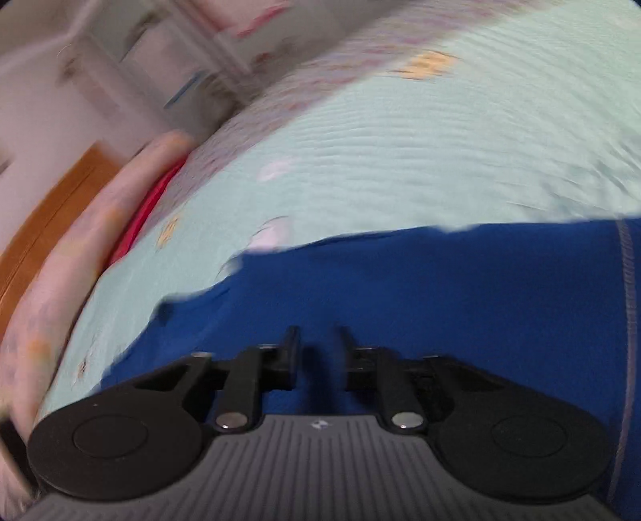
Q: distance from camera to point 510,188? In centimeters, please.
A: 13.7
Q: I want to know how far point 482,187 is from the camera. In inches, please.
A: 5.9
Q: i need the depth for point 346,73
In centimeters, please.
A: 51.3
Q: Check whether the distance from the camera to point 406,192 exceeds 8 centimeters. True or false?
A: True
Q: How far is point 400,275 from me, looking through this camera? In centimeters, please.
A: 14.8
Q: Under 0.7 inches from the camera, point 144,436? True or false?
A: False
